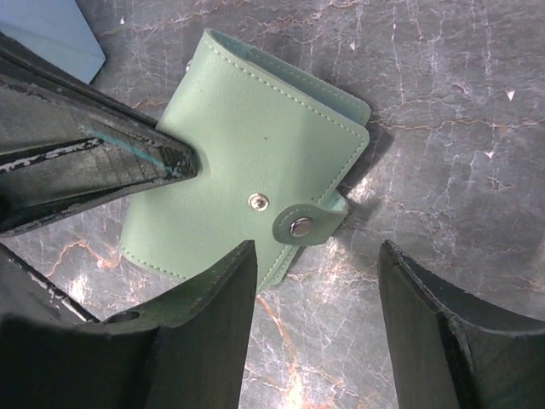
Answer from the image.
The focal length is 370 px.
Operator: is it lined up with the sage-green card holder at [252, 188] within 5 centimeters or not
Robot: yes
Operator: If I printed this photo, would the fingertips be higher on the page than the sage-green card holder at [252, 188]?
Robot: no
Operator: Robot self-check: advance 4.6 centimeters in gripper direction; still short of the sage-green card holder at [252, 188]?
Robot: no
